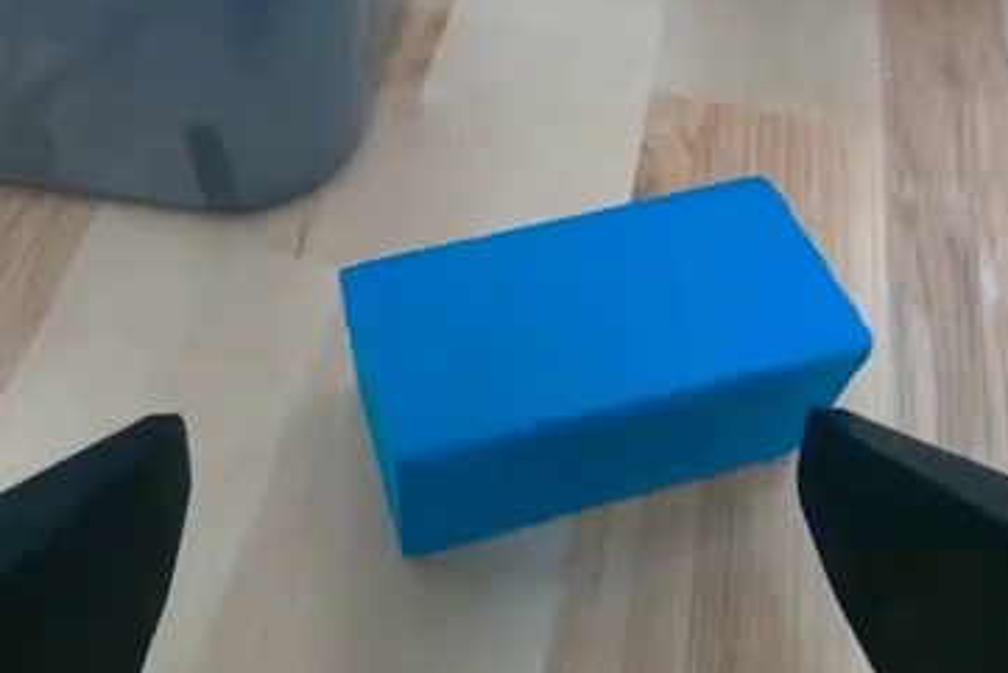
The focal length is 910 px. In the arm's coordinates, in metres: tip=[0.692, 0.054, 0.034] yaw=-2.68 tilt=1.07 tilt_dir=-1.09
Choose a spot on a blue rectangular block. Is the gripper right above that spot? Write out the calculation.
Blue rectangular block: pixel (596, 350)
Spot straight below the gripper: (503, 451)
Error right in the picture ≈ 0.011 m
Error up in the picture ≈ 0.009 m
Picture right, in the arm's axes = (cos(yaw), sin(yaw)) = (cos(-2.68), sin(-2.68)) = (-0.895, -0.445)
Picture up, in the arm's axes = (-sin(yaw), cos(yaw)) = (0.445, -0.895)
Move = error right × picture right + error up × picture up = 0.011 × (-0.895, -0.445) + 0.009 × (0.445, -0.895) = (-0.006, -0.013) m
New position = tip + move = (0.692, 0.054) + (-0.006, -0.013) = (0.686, 0.041) m
Length of the move = √((-0.006)² + (-0.013)²) = 0.014 m
Lined up (within 0.02 m)? 0.014 < 0.02, so yes
